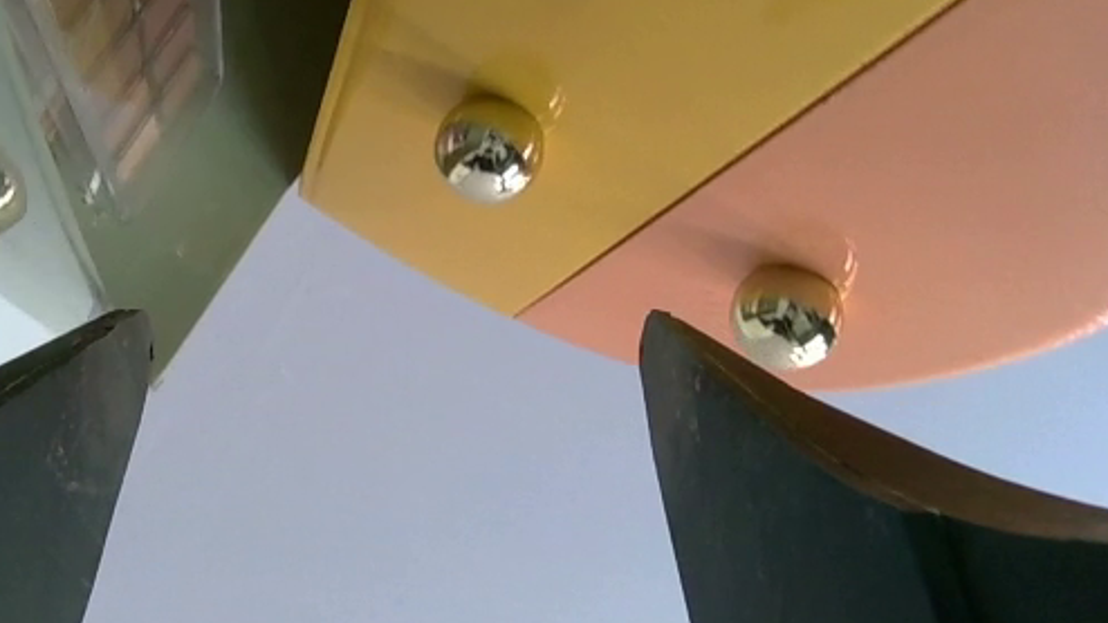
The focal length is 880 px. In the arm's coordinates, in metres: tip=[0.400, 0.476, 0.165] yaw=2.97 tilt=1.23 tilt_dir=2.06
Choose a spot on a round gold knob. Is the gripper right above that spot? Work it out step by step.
Round gold knob: at (490, 149)
Spot straight below the gripper: (11, 118)
Error right in the picture ≈ 0.035 m
Error up in the picture ≈ -0.037 m
Picture right, in the arm's axes = (cos(yaw), sin(yaw)) = (cos(2.97), sin(2.97)) = (-0.985, 0.171)
Picture up, in the arm's axes = (-sin(yaw), cos(yaw)) = (-0.171, -0.985)
Move = error right · picture right + error up · picture up = 0.035 · (-0.985, 0.171) + (-0.037) · (-0.171, -0.985) = (-0.028, 0.042) m
Target = tip + move = (0.400, 0.476) + (-0.028, 0.042) = (0.372, 0.518) m
Length of the move = √((-0.028)² + 0.042²) = 0.050 m
Lined up (within 0.02 m)? 0.050 ≥ 0.02, so no
